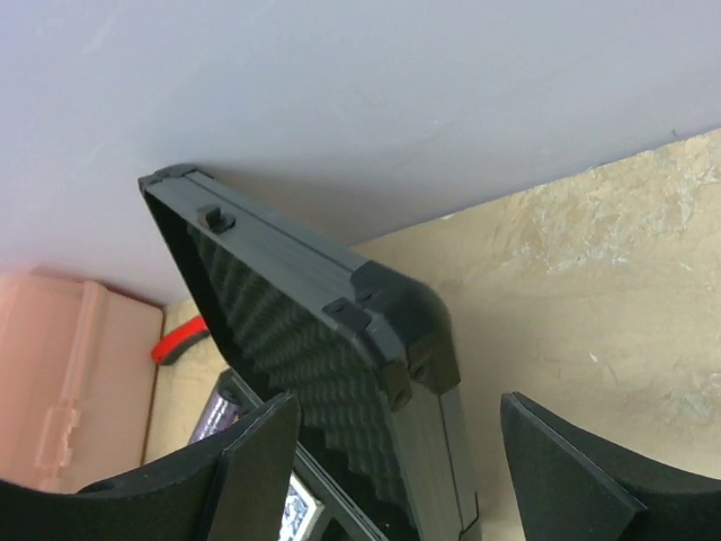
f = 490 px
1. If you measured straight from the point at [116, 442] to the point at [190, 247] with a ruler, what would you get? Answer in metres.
Approximately 0.374 m
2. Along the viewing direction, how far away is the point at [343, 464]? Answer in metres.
Approximately 0.376 m
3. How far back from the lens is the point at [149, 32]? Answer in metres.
Approximately 0.295 m
